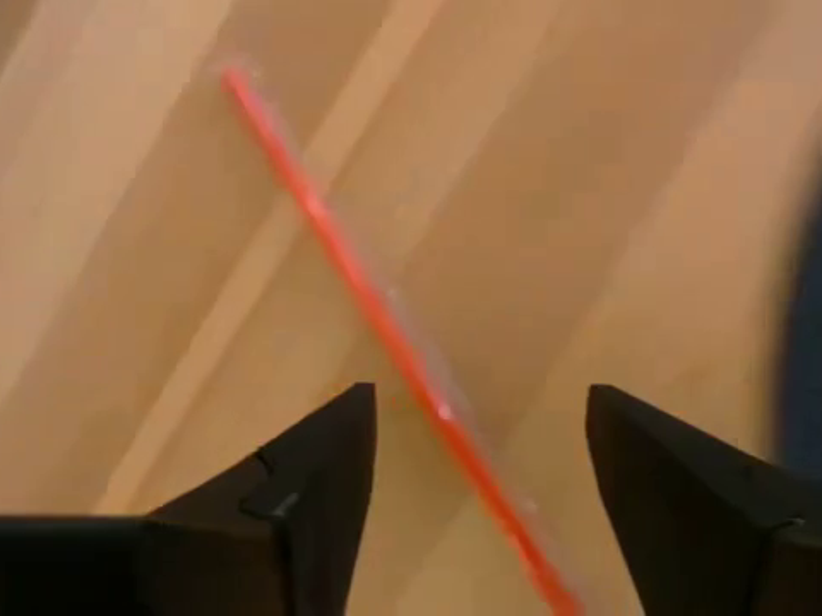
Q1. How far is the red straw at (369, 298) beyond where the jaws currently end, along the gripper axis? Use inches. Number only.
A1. 2.3

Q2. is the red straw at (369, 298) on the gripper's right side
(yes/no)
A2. No.

